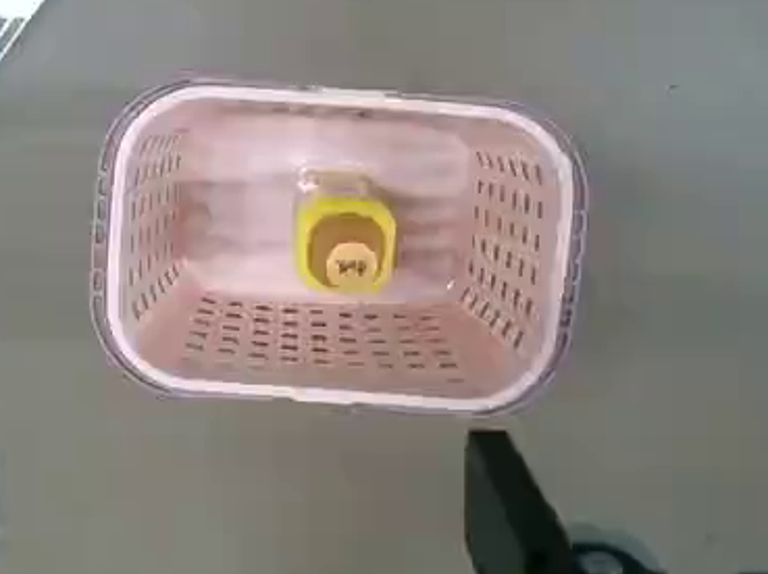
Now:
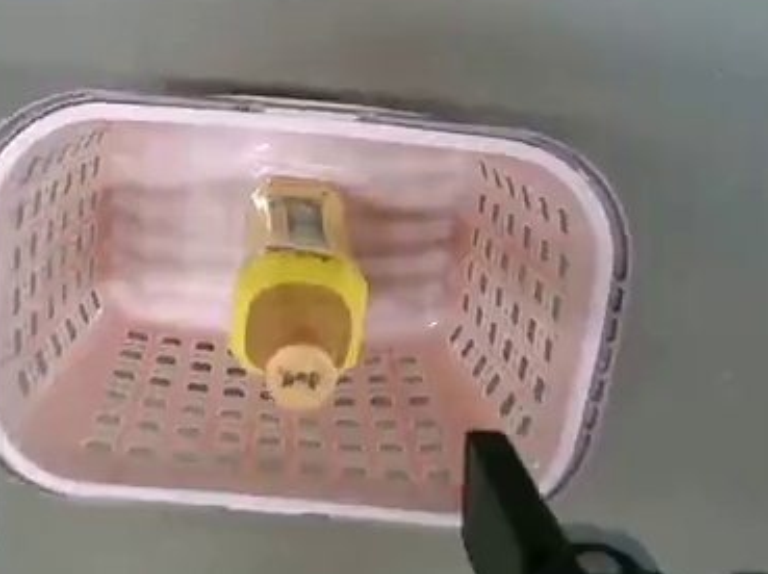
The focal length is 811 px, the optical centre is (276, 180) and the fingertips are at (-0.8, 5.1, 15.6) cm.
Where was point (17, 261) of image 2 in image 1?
[133, 214]
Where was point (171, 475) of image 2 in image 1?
[248, 377]
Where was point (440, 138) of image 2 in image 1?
[447, 108]
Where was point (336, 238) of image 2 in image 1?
[371, 198]
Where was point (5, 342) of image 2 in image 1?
[125, 273]
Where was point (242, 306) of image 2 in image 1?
[304, 232]
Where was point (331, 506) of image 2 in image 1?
[371, 396]
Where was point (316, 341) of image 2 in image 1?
[362, 242]
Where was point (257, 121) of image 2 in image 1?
[313, 101]
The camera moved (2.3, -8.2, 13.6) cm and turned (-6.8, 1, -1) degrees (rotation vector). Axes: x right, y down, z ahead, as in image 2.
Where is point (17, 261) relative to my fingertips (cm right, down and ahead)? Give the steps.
Same point in image 1: (133, 214)
Lens distortion: small
Corrected for the turn = (133, 214) rotated by (6.8, -1, 1) degrees = (118, 115)
Shift in y = 115 - 261 = -146 px
Pixels from centre = 115 - 180 = -65 px
Depth = (focal length × move down - pixels from centre × move ahead) / shift = (811 × (-8.2) - (-65) × 13.6) / (-146) = (-6650.2 - (-884)) / (-146) = -5766.2 / (-146) = 39.5 cm
Right of the camera = (x - centre x) × depth / focal length = (17 - 276) × 39.5 / 811 = -12.6 cm
Down from the camera = (y - centre y) × depth / focal length = (261 - 180) × 39.5 / 811 = 3.9 cm
Offset = (right, down, depth) - fingertips = (-12.6, 3.9, 39.5) - (-0.8, 5.1, 15.6) = (-11.8, -1.2, 23.9) cm
Between the fingers? no
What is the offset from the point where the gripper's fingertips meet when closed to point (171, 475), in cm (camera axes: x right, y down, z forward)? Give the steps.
Same point in image 1: (248, 377)
Lens distortion: small
Corrected for the turn = (248, 377) rotated by (6.8, -1, 1) degrees = (232, 277)
Shift in y = 277 - 475 = -198 px
Pixels from centre = 277 - 180 = 97 px
Depth = (focal length × move down - pixels from centre × move ahead) / shift = (811 × (-8.2) - 97 × 13.6) / (-198) = (-6650.2 - 1319.2) / (-198) = -7969.4 / (-198) = 40.2 cm
Right of the camera = (x - centre x) × depth / focal length = (171 - 276) × 40.2 / 811 = -5.2 cm
Down from the camera = (y - centre y) × depth / focal length = (475 - 180) × 40.2 / 811 = 14.6 cm
Offset = (right, down, depth) - fingertips = (-5.2, 14.6, 40.2) - (-0.8, 5.1, 15.6) = (-4.4, 9.5, 24.6) cm
Between the fingers? no
